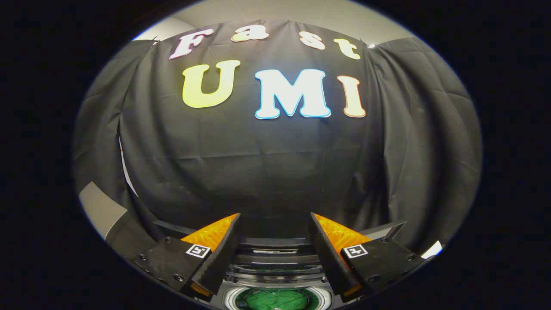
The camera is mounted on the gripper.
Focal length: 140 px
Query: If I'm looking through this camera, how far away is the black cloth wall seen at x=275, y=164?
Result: 67.9 cm
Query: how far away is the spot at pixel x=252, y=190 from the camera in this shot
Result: 69.9 cm
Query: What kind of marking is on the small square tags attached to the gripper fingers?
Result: A black-and-white marker pattern
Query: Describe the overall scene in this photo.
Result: A wide, round fisheye view shows two dark gripper fingers with orange inner parts reaching in from the bottom. Behind them hangs a black cloth decorated with large colourful letters. Something shiny and green sits at the bottom centre.
